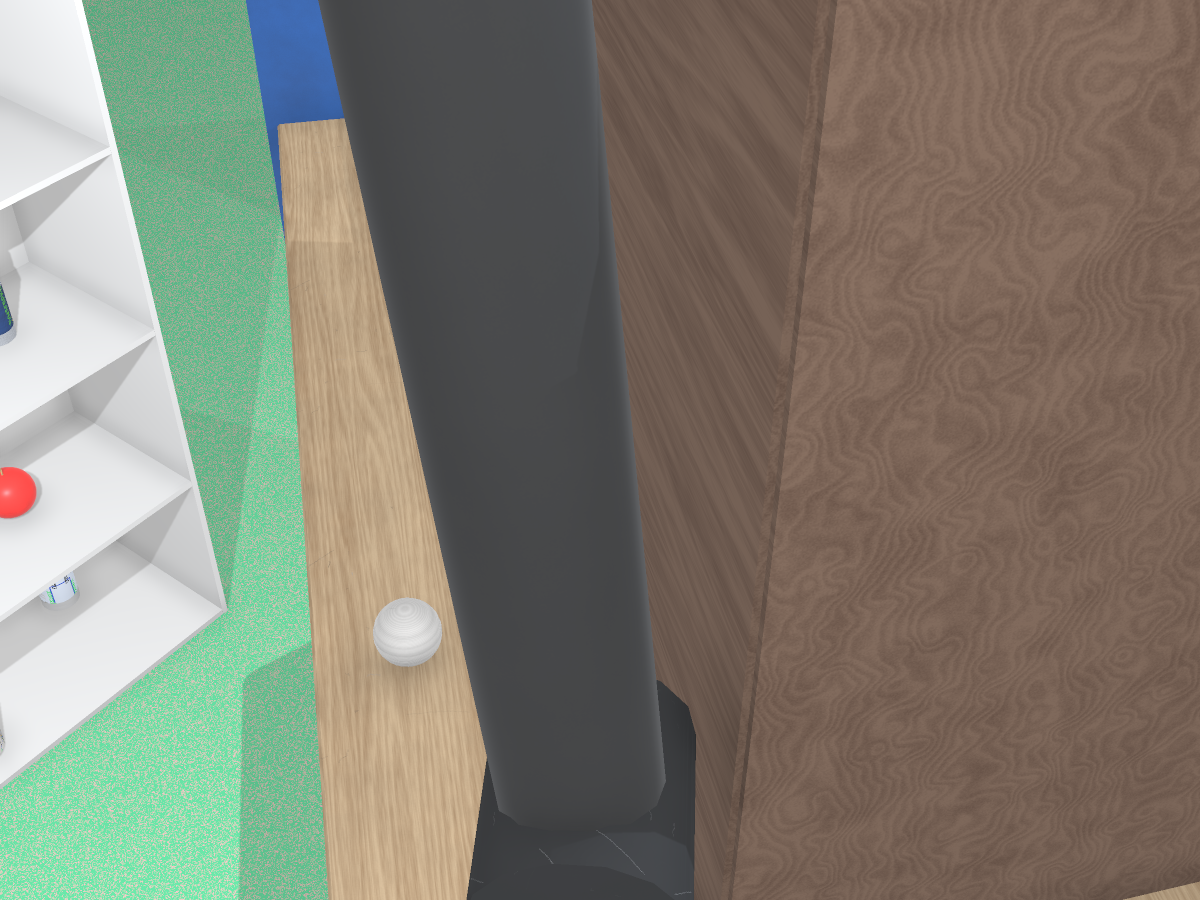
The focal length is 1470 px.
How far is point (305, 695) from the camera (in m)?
1.995
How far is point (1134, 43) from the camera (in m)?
0.406
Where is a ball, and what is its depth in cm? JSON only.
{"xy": [407, 632], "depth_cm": 83.2}
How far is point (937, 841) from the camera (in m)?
0.662
